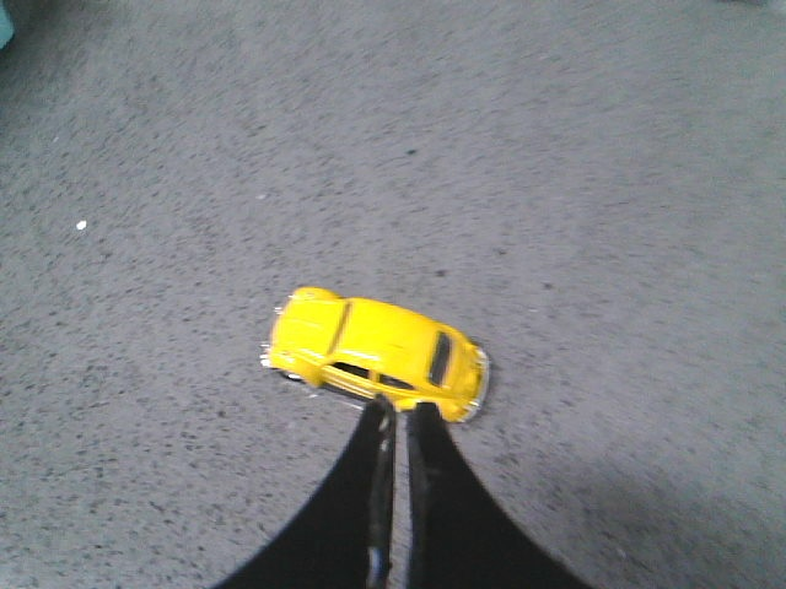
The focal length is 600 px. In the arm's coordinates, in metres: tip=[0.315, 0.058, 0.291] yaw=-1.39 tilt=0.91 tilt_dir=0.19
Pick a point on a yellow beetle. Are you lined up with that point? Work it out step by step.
Yellow beetle: at (366, 349)
Where the gripper would land if it went straight down: (408, 560)
Error right in the image ≈ -0.016 m
Error up in the image ≈ 0.085 m
Image right, in the arm's axes = (cos(yaw), sin(yaw)) = (cos(-1.39), sin(-1.39)) = (0.180, -0.984)
Image up, in the arm's axes = (-sin(yaw), cos(yaw)) = (0.984, 0.180)
Move = error right × image right + error up × image up = -0.016 × (0.180, -0.984) + 0.085 × (0.984, 0.180) = (0.081, 0.031) m
Goal = tip + move = (0.315, 0.058) + (0.081, 0.031) = (0.396, 0.089) m
Distance to move = √(0.081² + 0.031²) = 0.087 m
Lined up (within 0.02 m)? 0.087 ≥ 0.02, so no
